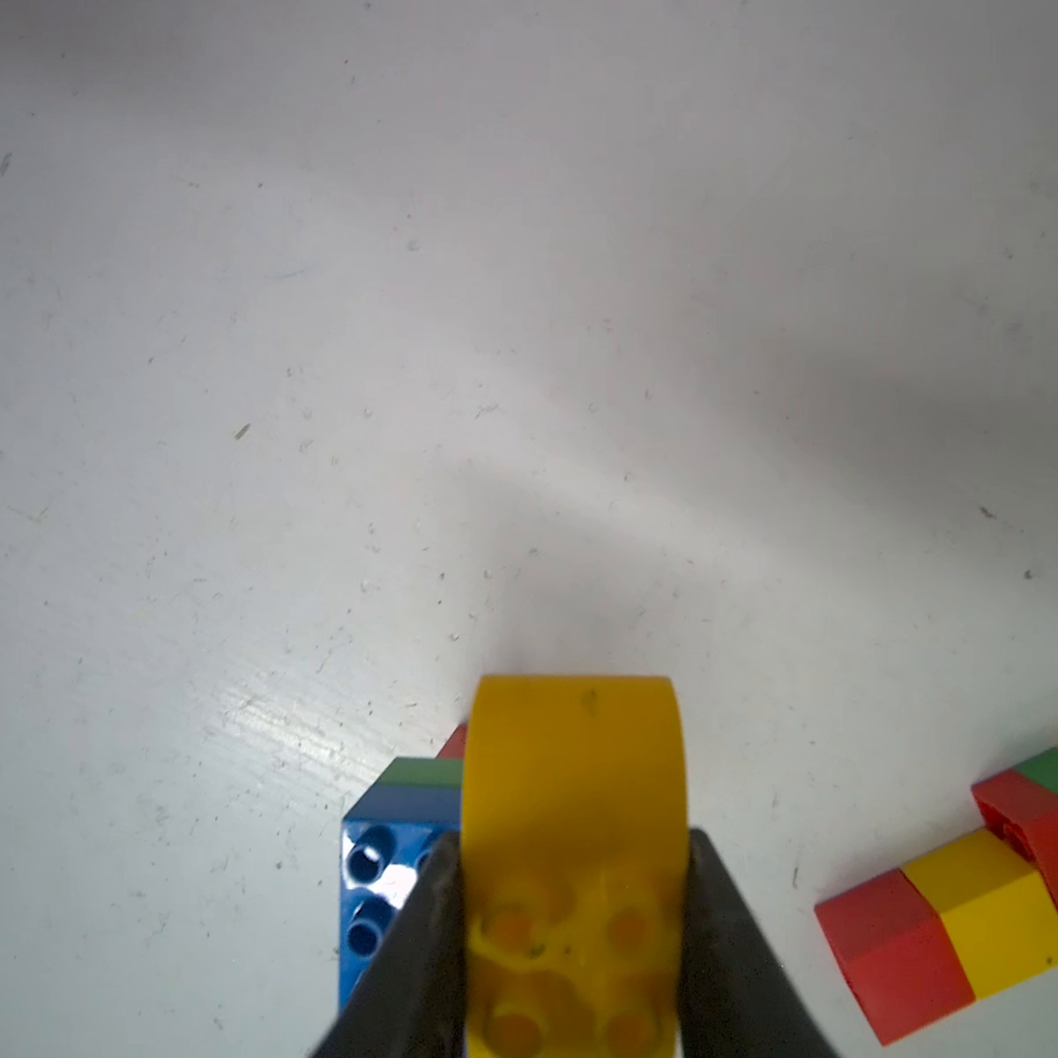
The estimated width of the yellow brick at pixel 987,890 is 3.8 centimeters.
